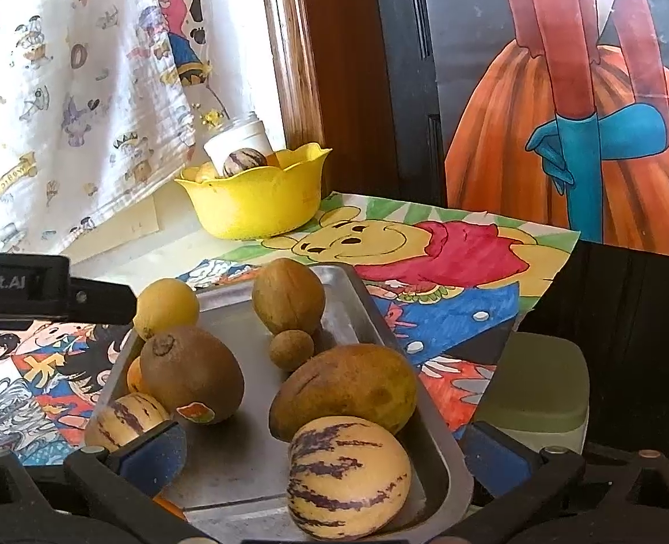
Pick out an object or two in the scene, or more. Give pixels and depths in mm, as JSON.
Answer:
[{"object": "striped cream-purple melon", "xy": [349, 477], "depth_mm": 139}, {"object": "steel tray", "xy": [452, 477], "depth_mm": 165}]

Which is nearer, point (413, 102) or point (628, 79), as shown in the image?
point (628, 79)

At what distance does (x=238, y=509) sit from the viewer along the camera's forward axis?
177 millimetres

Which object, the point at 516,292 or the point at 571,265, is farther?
the point at 571,265

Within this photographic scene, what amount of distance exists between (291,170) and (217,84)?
10.54 inches

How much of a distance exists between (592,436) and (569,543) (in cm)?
95.3

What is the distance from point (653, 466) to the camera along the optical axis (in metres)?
0.066

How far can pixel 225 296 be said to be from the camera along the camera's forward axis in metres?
0.393

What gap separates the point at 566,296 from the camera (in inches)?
28.54

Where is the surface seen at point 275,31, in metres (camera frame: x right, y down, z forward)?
(-0.090, -0.386, 0.608)

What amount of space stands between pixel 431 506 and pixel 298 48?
0.636m

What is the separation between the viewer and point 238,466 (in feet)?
0.674

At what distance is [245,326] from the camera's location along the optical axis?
1.135ft

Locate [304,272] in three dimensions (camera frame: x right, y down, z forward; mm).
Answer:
(-21, 0, 313)

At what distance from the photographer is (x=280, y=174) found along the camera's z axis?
0.492 meters

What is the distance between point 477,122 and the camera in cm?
70.8

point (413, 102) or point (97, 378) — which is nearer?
point (97, 378)
